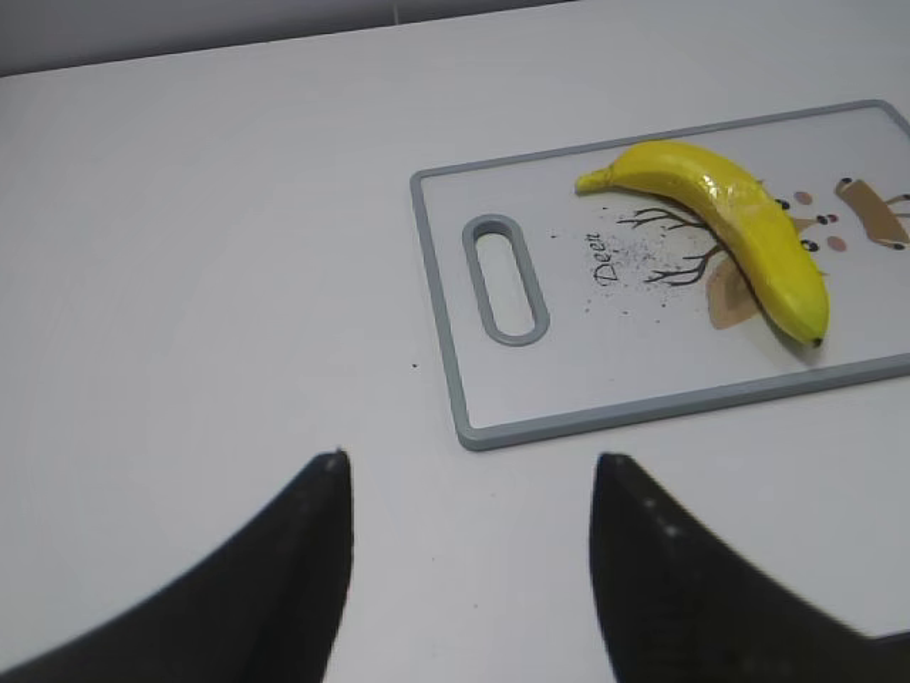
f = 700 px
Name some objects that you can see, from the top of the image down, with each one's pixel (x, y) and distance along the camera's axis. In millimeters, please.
yellow banana: [764, 241]; 411 mm
white cutting board: [610, 346]; 406 mm

